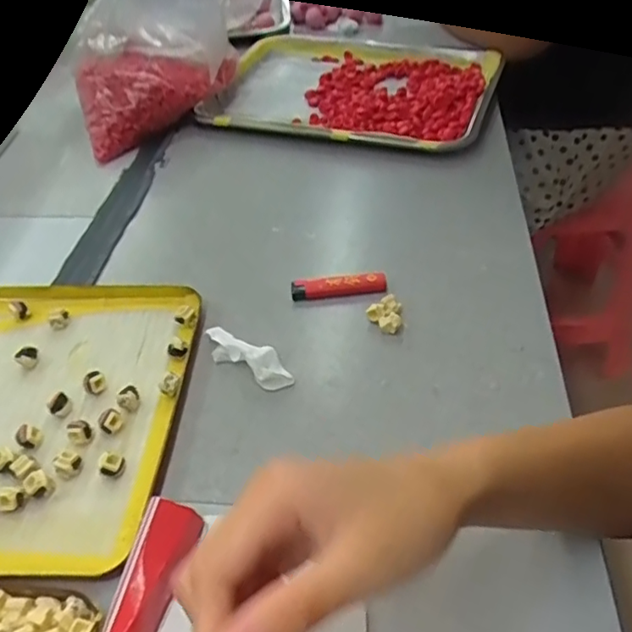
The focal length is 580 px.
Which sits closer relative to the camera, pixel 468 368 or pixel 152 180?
pixel 468 368

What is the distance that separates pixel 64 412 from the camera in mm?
418

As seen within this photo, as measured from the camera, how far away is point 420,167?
598 millimetres

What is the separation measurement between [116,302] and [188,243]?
9.2 cm

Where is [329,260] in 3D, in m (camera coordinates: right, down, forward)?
(0.012, -0.050, 0.528)

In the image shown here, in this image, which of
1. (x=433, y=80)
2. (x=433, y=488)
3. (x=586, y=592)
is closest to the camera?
(x=433, y=488)

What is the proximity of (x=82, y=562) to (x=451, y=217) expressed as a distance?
1.335 feet

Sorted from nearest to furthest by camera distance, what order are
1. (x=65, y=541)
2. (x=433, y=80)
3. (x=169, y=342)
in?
1. (x=65, y=541)
2. (x=169, y=342)
3. (x=433, y=80)

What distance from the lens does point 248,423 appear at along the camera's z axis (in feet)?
1.334

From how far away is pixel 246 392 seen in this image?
0.425 m

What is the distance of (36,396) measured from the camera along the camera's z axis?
436mm

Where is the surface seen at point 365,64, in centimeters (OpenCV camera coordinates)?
(6.4, -32.4, 75.2)

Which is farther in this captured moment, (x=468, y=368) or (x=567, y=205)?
(x=567, y=205)

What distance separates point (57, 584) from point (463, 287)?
1.177 ft

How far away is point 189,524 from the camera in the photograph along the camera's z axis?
1.123 feet

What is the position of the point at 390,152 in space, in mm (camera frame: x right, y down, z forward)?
(78, -172, 612)

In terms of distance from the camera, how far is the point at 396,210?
22.30 inches

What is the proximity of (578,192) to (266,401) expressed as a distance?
79.3 cm

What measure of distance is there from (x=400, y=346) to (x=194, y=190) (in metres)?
0.287

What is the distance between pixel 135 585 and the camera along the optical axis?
0.313 meters

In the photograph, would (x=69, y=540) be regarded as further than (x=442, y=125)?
No

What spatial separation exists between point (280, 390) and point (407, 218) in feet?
0.768

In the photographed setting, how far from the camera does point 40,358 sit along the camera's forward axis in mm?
456
